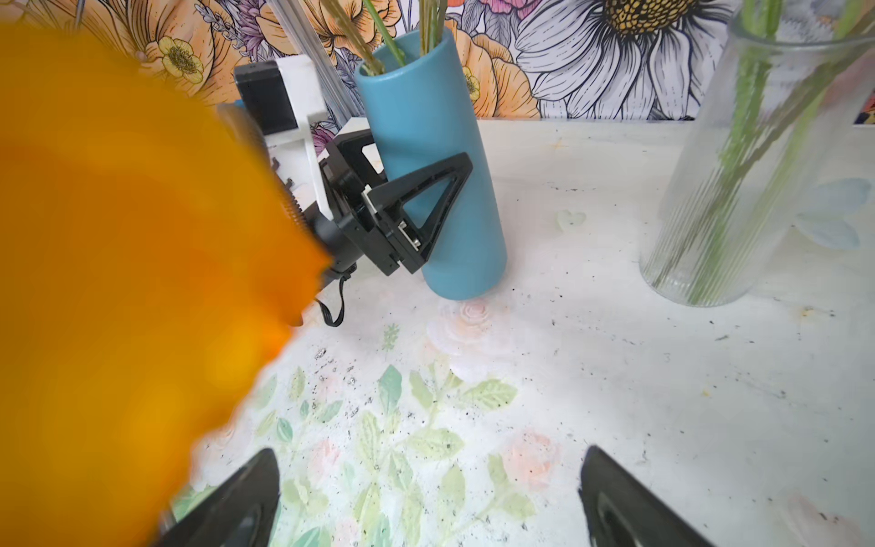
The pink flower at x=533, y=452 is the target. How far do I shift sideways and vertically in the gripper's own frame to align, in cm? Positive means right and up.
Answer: 9.5, -15.6
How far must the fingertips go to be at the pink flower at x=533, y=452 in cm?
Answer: 21.8
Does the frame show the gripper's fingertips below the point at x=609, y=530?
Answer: no
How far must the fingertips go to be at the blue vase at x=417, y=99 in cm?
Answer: 19.7
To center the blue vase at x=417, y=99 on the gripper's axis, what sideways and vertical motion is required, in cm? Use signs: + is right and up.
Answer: -0.5, 10.1
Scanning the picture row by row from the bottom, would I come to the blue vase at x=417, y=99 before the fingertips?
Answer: no
